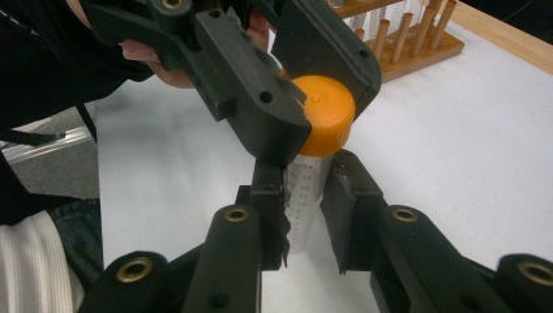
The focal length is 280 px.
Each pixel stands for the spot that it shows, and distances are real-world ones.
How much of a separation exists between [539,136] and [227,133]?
1.010 feet

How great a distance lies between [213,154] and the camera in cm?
28.3

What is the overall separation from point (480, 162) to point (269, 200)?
0.871 ft

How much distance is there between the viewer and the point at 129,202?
0.836 feet

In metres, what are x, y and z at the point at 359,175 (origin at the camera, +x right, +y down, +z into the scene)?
(0.024, 0.006, 0.083)

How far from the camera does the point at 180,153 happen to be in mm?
287

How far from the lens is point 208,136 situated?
0.981ft

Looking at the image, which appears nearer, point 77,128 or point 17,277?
point 17,277

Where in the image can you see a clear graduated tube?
(300, 198)

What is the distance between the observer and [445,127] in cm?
28.8

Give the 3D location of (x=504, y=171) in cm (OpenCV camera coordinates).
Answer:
(20.4, 1.4, 25.2)

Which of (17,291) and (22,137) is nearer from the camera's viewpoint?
(17,291)

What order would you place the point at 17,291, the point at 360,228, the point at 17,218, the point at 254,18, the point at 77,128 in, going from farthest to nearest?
the point at 77,128 > the point at 17,218 > the point at 17,291 > the point at 254,18 > the point at 360,228

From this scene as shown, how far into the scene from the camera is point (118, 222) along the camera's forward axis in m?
0.244

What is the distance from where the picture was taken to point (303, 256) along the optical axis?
0.216m

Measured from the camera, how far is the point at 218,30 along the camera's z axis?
0.315 feet

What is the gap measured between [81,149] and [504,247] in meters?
1.401

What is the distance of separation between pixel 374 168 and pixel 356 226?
0.649ft
